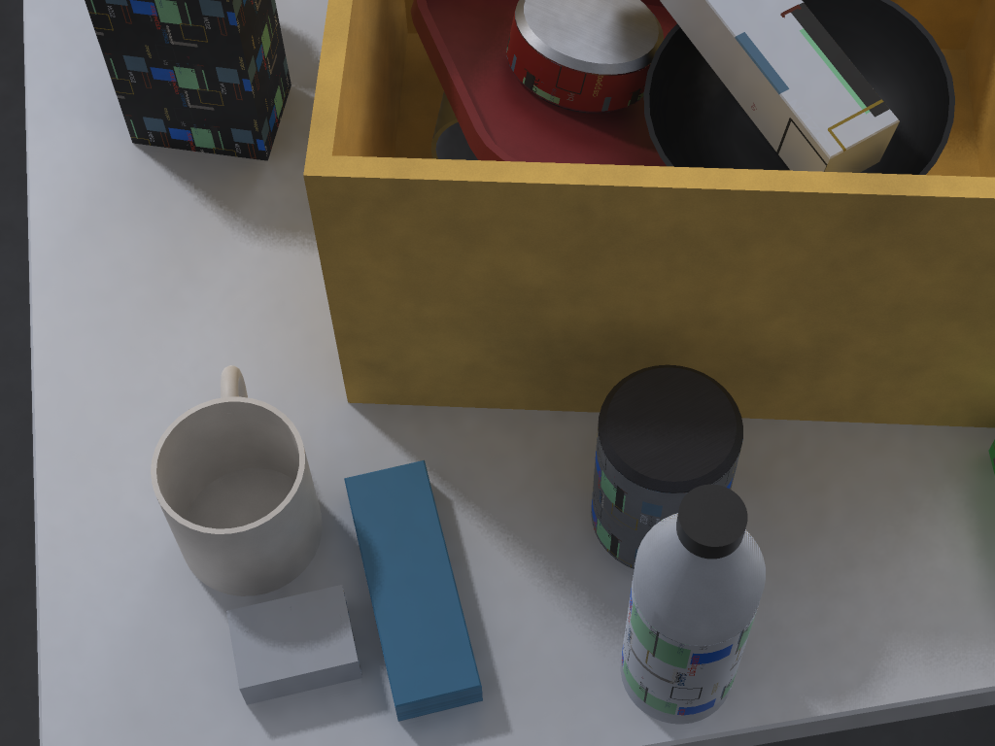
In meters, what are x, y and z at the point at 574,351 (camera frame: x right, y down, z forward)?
(0.043, -0.012, 0.884)

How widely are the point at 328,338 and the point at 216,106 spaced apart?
0.165 m

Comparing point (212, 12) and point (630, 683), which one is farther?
point (212, 12)

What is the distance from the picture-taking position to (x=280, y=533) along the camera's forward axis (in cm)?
84.0

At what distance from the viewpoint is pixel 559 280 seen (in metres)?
0.824

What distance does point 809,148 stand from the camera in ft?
2.680

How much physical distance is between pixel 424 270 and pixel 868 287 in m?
0.227

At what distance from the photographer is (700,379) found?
82.6 cm

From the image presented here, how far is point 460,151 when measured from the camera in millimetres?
1022

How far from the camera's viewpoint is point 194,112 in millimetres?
1009

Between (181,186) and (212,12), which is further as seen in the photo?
(181,186)

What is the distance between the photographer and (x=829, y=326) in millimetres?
849

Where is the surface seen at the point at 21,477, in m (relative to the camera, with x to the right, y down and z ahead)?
(-0.578, 0.127, 1.948)

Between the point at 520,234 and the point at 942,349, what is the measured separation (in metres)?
0.245

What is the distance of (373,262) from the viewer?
2.689 ft

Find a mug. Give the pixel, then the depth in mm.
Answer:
[235,487], 917 mm

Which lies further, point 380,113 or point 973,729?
point 973,729

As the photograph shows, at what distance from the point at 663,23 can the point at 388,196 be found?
0.995 feet
